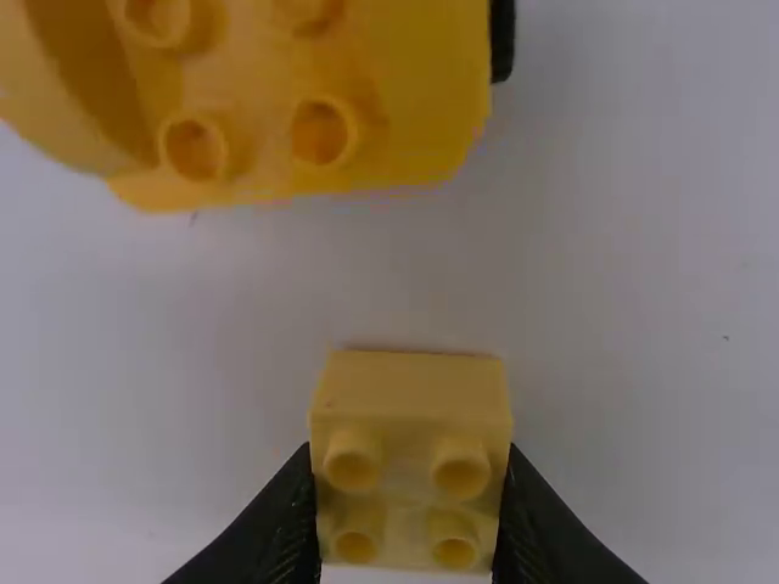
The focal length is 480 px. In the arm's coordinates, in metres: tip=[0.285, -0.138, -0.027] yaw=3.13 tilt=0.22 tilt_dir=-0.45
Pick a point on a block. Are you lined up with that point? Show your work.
Block: pixel (412, 428)
Going straight down, the gripper lands at: (402, 468)
Error right in the image: about 0.004 m
Error up in the image: about 0.017 m
Image right, in the arm's axes = (cos(yaw), sin(yaw)) = (cos(3.13), sin(3.13)) = (-1.000, 0.012)
Image up, in the arm's axes = (-sin(yaw), cos(yaw)) = (-0.012, -1.000)
Move = error right * image right + error up * image up = 0.004 * (-1.000, 0.012) + 0.017 * (-0.012, -1.000) = (-0.004, -0.017) m
New position = tip + move = (0.285, -0.138) + (-0.004, -0.017) = (0.281, -0.155) m
Distance to move = sqrt((-0.004)^2 + (-0.017)^2) = 0.017 m
Lined up (within 0.02 m)? 0.017 < 0.02, so yes
